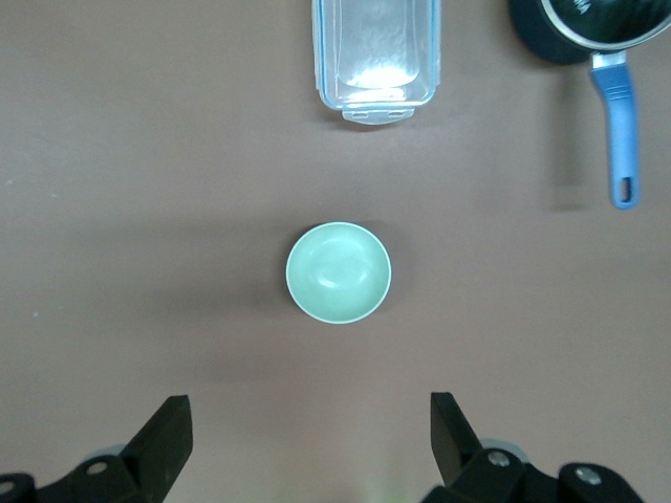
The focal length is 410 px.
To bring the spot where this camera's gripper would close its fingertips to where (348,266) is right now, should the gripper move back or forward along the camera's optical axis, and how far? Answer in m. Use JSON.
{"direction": "forward", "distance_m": 0.397}

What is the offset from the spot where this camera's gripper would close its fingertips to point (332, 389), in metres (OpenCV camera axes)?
(0.003, 0.144, 0.442)

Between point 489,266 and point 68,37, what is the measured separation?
622mm

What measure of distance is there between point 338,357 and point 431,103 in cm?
37.4

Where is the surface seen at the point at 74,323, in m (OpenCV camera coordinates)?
(-0.382, 0.102, 0.584)

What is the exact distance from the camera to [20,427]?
620 millimetres

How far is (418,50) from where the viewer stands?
0.447 meters

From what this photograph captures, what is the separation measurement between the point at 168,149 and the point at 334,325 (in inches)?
12.98

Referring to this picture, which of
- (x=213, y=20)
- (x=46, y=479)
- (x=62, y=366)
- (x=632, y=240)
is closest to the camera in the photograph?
(x=213, y=20)

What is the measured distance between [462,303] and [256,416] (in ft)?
1.156

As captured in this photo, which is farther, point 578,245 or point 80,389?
point 80,389

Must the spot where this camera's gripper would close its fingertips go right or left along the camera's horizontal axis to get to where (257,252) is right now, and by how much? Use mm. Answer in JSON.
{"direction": "left", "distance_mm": 101}

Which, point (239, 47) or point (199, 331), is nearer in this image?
point (239, 47)

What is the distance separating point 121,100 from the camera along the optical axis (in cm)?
51.8

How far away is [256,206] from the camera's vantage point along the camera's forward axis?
1.798 ft

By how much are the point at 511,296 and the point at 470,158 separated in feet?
0.665

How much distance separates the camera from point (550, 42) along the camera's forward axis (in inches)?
18.08

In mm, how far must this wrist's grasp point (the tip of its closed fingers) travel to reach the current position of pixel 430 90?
395

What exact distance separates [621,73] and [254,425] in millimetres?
661

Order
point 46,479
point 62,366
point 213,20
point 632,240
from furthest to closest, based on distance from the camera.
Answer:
point 46,479 → point 62,366 → point 632,240 → point 213,20

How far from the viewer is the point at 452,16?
496mm

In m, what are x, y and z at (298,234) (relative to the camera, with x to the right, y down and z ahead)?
(-0.055, -0.026, 0.556)

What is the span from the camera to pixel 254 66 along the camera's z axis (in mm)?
509

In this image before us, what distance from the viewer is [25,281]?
571mm

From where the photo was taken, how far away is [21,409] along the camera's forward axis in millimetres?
614

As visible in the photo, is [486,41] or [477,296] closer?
[486,41]

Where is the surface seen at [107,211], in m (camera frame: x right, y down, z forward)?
(-0.314, -0.057, 0.549)
